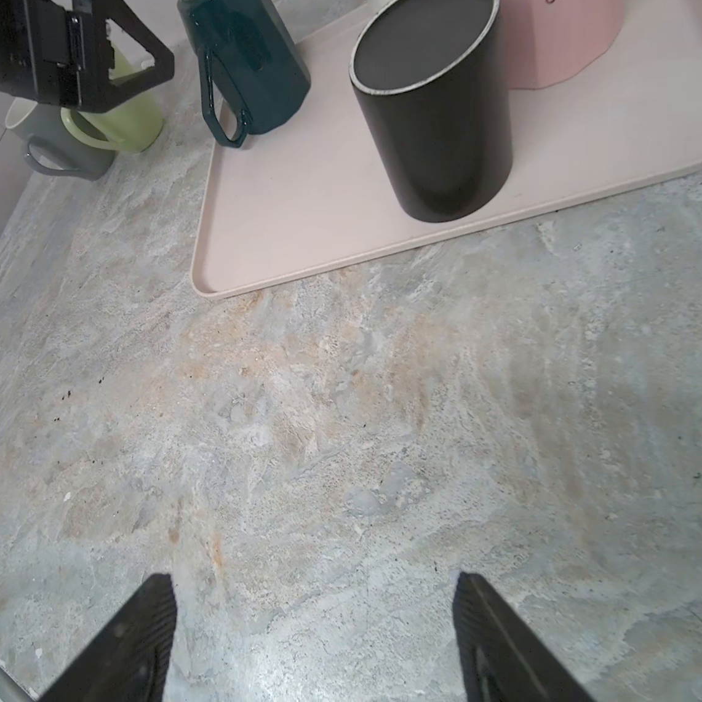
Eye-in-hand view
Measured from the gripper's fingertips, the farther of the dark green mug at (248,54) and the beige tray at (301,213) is the dark green mug.
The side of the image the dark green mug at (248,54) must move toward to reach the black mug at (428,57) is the right.
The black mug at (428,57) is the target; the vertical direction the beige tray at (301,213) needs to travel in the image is up.
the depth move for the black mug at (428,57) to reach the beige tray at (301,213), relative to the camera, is farther
